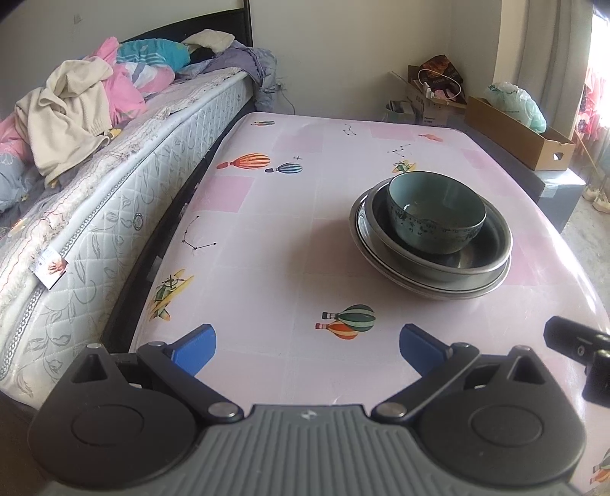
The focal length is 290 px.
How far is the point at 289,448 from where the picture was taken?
0.049 m

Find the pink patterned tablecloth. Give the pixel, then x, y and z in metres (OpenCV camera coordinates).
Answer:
(267, 237), at (-0.049, -0.030, 0.352)

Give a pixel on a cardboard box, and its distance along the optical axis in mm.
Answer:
[519, 134], 676 mm

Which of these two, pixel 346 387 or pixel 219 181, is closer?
pixel 346 387

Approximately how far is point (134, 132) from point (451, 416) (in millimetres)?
825

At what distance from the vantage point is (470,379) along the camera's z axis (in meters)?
0.077

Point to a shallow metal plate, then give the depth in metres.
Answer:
[450, 292], 0.239 metres

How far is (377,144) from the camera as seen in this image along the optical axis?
54.7 centimetres

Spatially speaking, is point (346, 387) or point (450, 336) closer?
point (346, 387)

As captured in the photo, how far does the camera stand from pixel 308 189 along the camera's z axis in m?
0.425

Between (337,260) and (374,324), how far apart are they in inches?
3.57

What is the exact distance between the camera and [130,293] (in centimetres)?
57.9

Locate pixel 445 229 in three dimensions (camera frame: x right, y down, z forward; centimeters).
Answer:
(13.1, -3.0, 24.7)

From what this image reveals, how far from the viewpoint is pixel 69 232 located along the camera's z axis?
387mm

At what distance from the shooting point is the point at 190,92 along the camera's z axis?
87.7 cm

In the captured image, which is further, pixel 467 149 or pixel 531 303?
pixel 467 149

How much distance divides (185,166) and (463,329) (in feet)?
3.029

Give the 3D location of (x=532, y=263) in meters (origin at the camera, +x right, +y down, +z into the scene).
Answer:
(0.314, 0.004, 0.304)

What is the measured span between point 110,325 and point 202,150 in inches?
28.98

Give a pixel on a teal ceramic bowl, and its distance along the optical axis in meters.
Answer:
[437,214], 0.323 meters

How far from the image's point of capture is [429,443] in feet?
0.152

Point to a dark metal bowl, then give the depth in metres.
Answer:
[477,252], 0.276 metres

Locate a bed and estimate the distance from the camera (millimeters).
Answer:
(95, 183), 445 millimeters
